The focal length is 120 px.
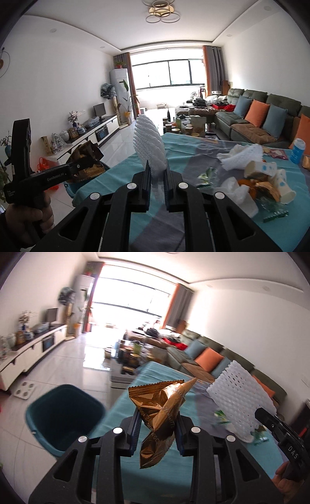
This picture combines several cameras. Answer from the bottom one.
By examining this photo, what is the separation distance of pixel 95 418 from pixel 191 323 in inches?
146.58

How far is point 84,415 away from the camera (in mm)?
321

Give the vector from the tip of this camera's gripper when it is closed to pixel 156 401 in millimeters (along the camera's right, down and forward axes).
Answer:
(1, -13, -28)

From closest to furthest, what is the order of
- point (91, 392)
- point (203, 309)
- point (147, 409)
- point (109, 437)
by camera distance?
point (109, 437) → point (147, 409) → point (91, 392) → point (203, 309)

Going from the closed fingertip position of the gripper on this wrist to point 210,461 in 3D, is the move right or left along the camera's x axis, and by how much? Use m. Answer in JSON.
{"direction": "right", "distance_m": 0.029}

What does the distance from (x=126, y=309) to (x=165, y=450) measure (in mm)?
5304

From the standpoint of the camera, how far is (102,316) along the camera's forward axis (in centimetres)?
413.8

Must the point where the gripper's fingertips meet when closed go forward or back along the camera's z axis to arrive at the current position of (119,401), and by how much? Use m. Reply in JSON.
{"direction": "forward", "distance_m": 0.124}

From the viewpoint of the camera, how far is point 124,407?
9.60 inches

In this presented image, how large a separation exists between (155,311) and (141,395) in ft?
17.907

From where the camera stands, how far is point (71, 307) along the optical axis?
2111 millimetres

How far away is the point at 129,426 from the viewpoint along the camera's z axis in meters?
0.080

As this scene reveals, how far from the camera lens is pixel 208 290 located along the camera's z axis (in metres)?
2.652

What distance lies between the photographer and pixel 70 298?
5.993 ft

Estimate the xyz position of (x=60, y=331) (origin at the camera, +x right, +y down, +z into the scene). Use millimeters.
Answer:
(-2041, -984, 1771)

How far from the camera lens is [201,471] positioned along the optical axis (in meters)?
0.040

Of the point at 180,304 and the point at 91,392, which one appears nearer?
the point at 91,392

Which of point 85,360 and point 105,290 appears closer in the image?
point 85,360

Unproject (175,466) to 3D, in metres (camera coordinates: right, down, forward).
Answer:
(0.033, 0.152, 0.158)

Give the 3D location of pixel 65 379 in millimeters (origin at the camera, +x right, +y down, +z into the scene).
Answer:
(-1179, 21, 1232)

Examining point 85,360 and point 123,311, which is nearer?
point 85,360

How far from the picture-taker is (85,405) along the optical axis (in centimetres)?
31.1

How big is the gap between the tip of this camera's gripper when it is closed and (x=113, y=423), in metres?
0.113

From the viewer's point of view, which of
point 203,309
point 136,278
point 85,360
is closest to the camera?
point 85,360

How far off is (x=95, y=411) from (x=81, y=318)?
3.447 metres

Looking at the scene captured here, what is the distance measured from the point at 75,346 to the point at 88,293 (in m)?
1.717

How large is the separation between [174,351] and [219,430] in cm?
217.0
